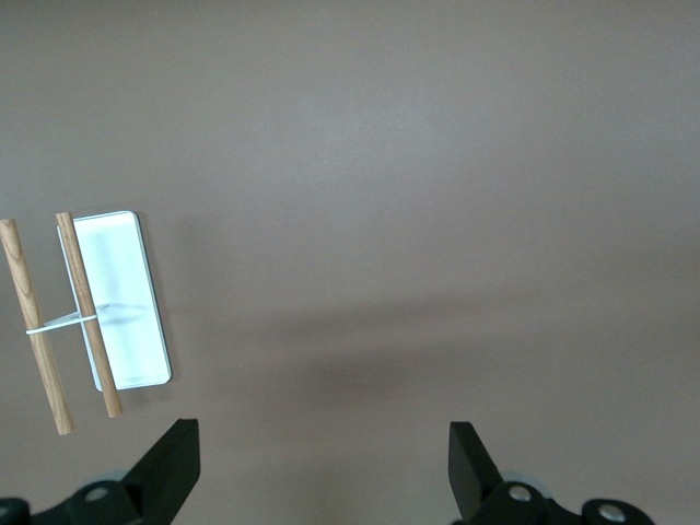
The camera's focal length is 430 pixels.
Operator: How far from the spot at (36, 255) is the spot at (581, 199)? I need it in cm.
Robot: 73 cm
Operator: how far between the spot at (121, 339) and the spot at (440, 433)
I need it in cm.
Robot: 46 cm
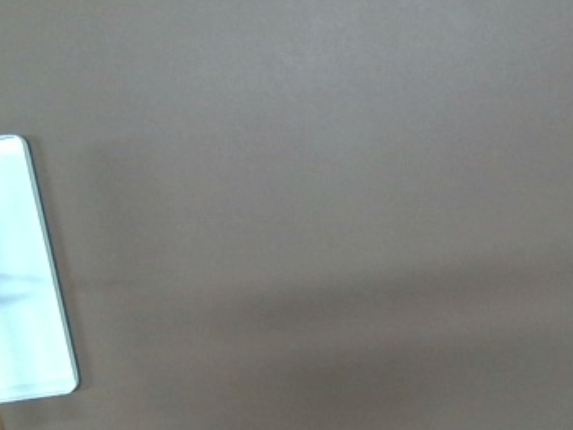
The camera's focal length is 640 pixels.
Operator: How far from the spot at (204, 387) is the spot at (277, 205)? I need it in cm.
Robot: 19 cm
Operator: how far between the spot at (66, 51) and the spot at (486, 404)
I need it in cm.
Robot: 49 cm
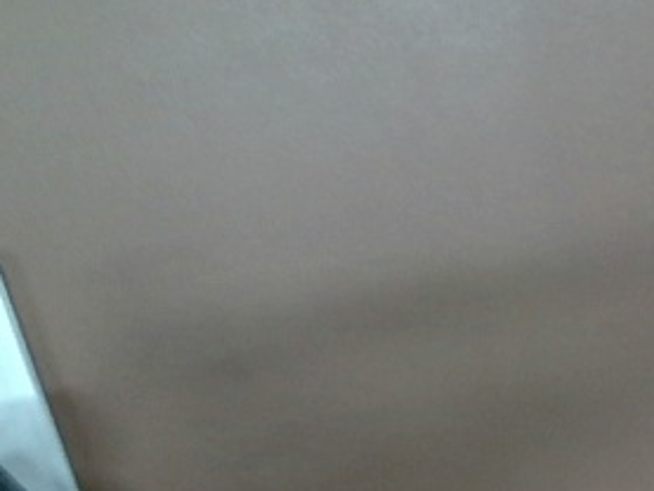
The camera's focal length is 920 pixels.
Operator: How far from the spot at (159, 322) is the spot at (579, 20)? I need it in cm.
Robot: 28 cm
Operator: how far between the spot at (463, 404) and the spot at (329, 187)
I need it in cm.
Robot: 15 cm
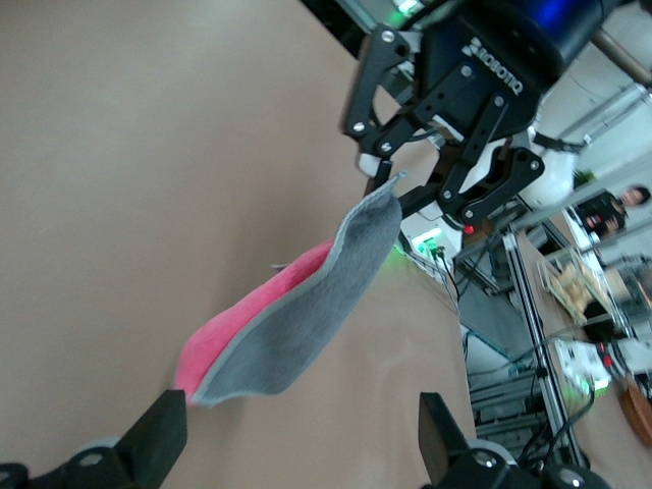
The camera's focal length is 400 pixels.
Operator: How far from the spot at (329, 122) is the spot at (485, 400)? I need it in cm.
Robot: 127 cm
Operator: how far between the spot at (545, 277) and the spot at (192, 469)
I need it in cm.
Robot: 187 cm
